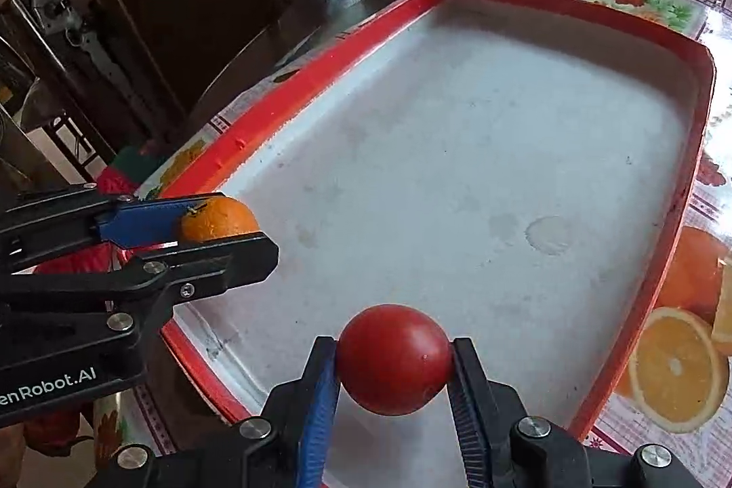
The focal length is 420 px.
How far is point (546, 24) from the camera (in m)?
0.247
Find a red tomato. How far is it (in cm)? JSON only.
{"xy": [396, 359], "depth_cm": 10.5}
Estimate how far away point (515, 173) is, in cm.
18.9
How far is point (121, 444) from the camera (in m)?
0.147
